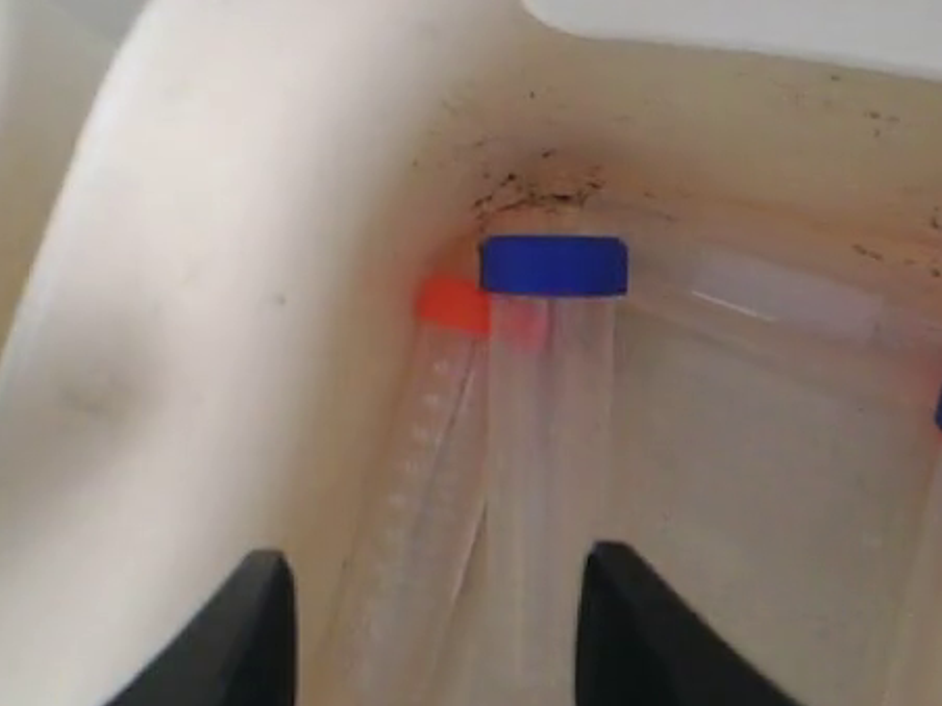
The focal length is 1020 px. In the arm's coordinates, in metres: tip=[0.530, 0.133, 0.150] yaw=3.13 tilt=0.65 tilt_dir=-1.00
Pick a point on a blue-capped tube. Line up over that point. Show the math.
Blue-capped tube: pixel (547, 415)
Spot straight below the gripper: (649, 576)
Error right in the picture: about -0.025 m
Error up in the picture: about 0.040 m
Picture right, in the arm's axes = (cos(yaw), sin(yaw)) = (cos(3.13), sin(3.13)) = (-1.000, 0.012)
Picture up, in the arm's axes = (-sin(yaw), cos(yaw)) = (-0.012, -1.000)
Move = error right * picture right + error up * picture up = -0.025 * (-1.000, 0.012) + 0.040 * (-0.012, -1.000) = (0.025, -0.040) m
Goal = tip + move = (0.530, 0.133) + (0.025, -0.040) = (0.555, 0.093) m
Length of the move = sqrt(0.025^2 + (-0.040)^2) = 0.047 m
Lined up already (within 0.02 m)? 0.047 >= 0.02, so no
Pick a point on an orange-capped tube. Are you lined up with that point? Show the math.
Orange-capped tube: pixel (438, 394)
Spot straight below the gripper: (649, 576)
Error right in the picture: about -0.056 m
Error up in the picture: about 0.046 m
Picture right, in the arm's axes = (cos(yaw), sin(yaw)) = (cos(3.13), sin(3.13)) = (-1.000, 0.012)
Picture up, in the arm's axes = (-sin(yaw), cos(yaw)) = (-0.012, -1.000)
Move = error right * picture right + error up * picture up = -0.056 * (-1.000, 0.012) + 0.046 * (-0.012, -1.000) = (0.055, -0.047) m
Goal = tip + move = (0.530, 0.133) + (0.055, -0.047) = (0.585, 0.086) m
Length of the move = sqrt(0.055^2 + (-0.047)^2) = 0.072 m
Lined up (within 0.02 m)? 0.072 >= 0.02, so no
